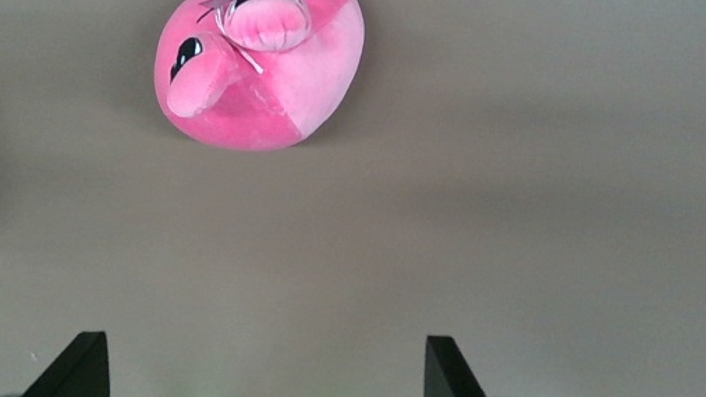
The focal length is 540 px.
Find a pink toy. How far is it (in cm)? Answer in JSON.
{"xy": [259, 52], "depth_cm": 37.9}
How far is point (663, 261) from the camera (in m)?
0.612
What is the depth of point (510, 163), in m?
0.571
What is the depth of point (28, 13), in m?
0.515
